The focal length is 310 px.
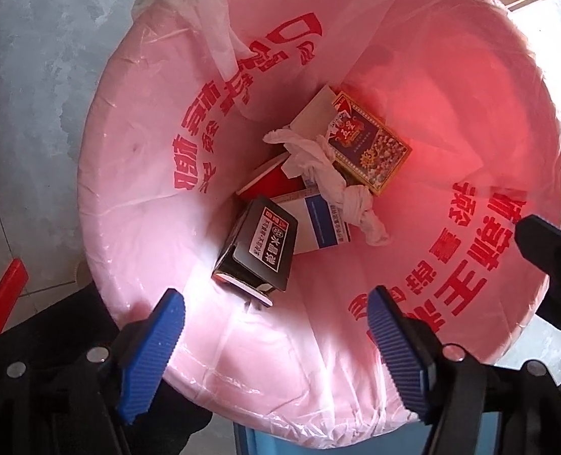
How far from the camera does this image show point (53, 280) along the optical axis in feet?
1.31

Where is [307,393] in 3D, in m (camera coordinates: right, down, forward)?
(0.016, 0.098, 0.164)

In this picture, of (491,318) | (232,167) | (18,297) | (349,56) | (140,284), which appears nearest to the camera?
(140,284)

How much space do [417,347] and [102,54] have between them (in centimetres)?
46.2

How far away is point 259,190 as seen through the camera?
0.32m

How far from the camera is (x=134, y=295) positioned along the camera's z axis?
12.7 cm

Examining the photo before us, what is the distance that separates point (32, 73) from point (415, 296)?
0.57 m

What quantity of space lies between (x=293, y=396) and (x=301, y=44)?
0.733ft

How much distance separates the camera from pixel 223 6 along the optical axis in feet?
0.34

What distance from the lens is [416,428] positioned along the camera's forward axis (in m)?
0.24

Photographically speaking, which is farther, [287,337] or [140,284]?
[287,337]

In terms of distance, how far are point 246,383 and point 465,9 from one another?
0.754ft

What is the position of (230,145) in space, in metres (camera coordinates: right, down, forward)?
(-0.044, -0.073, 0.267)

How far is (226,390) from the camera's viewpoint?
0.14 m

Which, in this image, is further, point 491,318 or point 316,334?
point 316,334

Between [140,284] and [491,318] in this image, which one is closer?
[140,284]

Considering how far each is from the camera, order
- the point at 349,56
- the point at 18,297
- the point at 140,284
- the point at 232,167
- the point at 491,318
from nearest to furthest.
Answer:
1. the point at 140,284
2. the point at 491,318
3. the point at 349,56
4. the point at 232,167
5. the point at 18,297

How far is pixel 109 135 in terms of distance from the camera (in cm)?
10.5

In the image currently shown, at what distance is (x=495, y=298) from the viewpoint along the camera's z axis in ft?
0.55

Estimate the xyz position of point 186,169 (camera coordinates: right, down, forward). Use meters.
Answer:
(-0.061, -0.037, 0.193)

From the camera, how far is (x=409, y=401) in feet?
0.24

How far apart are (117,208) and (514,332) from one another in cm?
22.7

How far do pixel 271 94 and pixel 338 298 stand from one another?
0.18m
